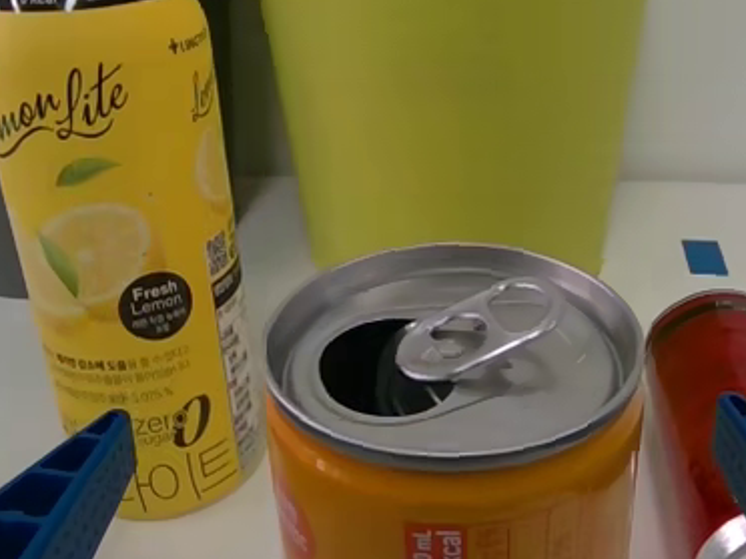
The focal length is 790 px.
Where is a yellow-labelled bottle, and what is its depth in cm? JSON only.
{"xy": [97, 95], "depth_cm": 19.8}
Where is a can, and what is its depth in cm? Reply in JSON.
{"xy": [456, 481], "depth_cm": 8.7}
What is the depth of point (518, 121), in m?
0.322
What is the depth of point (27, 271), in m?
0.224
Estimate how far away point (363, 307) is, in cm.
12.1
